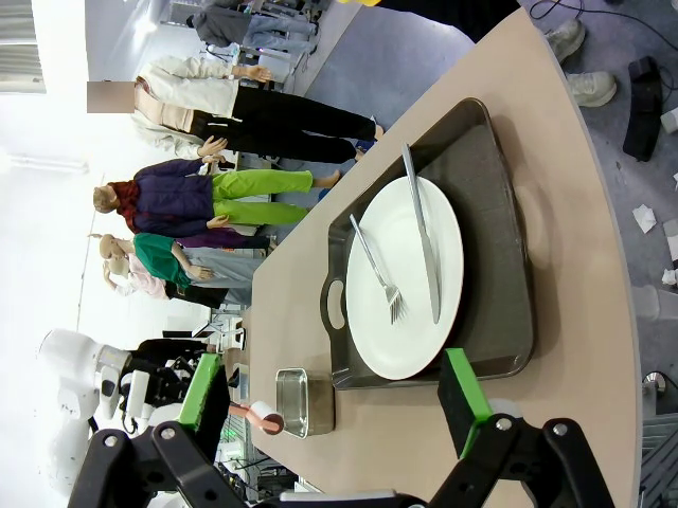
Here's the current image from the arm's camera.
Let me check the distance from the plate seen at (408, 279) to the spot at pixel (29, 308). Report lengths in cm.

454

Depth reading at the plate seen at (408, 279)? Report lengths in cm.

47

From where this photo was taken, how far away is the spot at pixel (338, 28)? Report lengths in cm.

315

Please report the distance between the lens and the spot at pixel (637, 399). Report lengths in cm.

21

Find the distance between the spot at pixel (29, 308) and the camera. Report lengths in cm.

325

